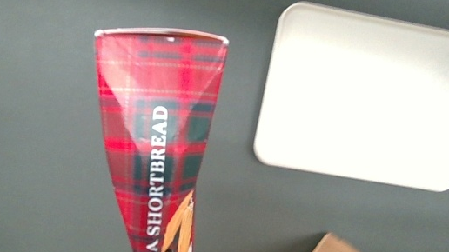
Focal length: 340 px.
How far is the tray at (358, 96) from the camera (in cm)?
56.7
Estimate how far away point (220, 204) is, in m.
0.591
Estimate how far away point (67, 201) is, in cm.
57.9
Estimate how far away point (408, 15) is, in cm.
55.4
